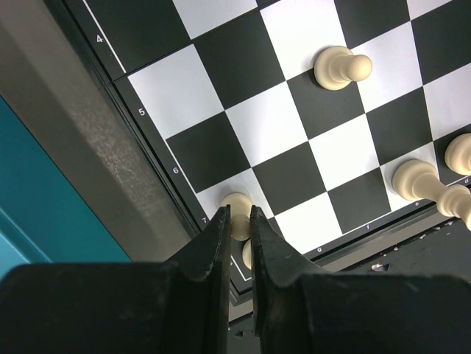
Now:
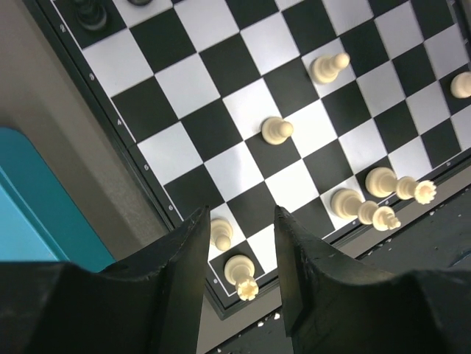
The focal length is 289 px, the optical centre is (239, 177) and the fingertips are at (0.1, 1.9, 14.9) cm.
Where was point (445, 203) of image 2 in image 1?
out of view
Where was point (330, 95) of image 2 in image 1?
[426, 16]
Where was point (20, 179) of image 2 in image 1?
out of view
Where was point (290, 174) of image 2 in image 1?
[345, 134]
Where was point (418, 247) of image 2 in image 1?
out of view
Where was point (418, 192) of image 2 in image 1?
out of view
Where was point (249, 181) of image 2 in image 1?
[286, 141]
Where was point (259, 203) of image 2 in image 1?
[297, 171]
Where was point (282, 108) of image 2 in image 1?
[349, 33]
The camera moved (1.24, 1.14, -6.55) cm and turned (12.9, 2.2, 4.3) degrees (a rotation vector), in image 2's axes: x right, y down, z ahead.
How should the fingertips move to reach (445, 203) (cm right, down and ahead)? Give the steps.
In image 1: out of view, so can't triangulate
Depth by eye ≈ 29.0 cm
Right of the camera ≈ 21.0 cm
Down from the camera ≈ 2.7 cm
From the fingertips = (right, down, depth) - fingertips = (21.0, 2.7, 29.0) - (0.1, 1.9, 14.9) = (20.9, 0.8, 14.1) cm
Between the fingers? no
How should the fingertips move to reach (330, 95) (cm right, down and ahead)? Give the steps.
In image 1: (426, 16)
Lens distortion: small
With the camera's turn undone = (426, 16) rotated by (-12.9, -2.2, -4.3) degrees = (385, 84)
Shift in x = 385 - 330 = 55 px
Pixels from centre = 385 - 239 = 146 px
Depth = (focal length · move right - pixels from centre · move ahead) / shift = (289 · 1.24 - 146 · (-6.55)) / 55 = (358.36 - (-956.3)) / 55 = 1314.66 / 55 = 23.9 cm
Right of the camera = (x - centre x) · depth / focal length = (330 - 239) · 23.9 / 289 = 7.5 cm
Down from the camera = (y - centre y) · depth / focal length = (95 - 177) · 23.9 / 289 = -6.8 cm
From the fingertips = (right, down, depth) - fingertips = (7.5, -6.8, 23.9) - (0.1, 1.9, 14.9) = (7.4, -8.7, 9.0) cm
Between the fingers? no
